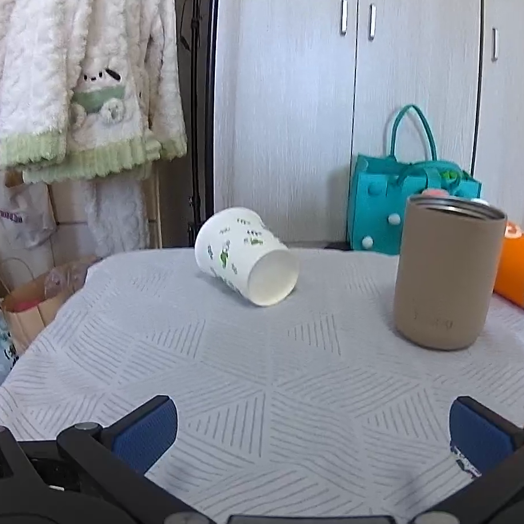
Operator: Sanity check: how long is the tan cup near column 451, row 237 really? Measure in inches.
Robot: Roughly 4.5 inches.
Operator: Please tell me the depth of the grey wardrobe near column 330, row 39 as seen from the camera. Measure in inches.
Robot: Roughly 35.6 inches.
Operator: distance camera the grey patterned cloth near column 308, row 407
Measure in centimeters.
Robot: Roughly 23.9 centimeters.
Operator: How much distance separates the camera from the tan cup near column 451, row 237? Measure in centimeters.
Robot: Roughly 26.5 centimeters.
